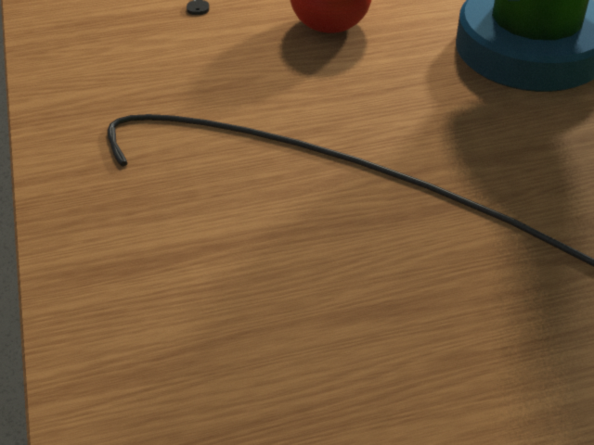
the key @ (198,7) to the spot at (571,7) depth separation (millimeters) = 117
measured depth of the spot at (314,3) (millimeters) = 742
estimated depth of the spot at (563,35) (millimeters) = 711
the key @ (198,7) / the spot at (314,3) distance (millimeters) = 129
line length the spot at (563,35) to the spot at (522,6) (millimeters) = 45
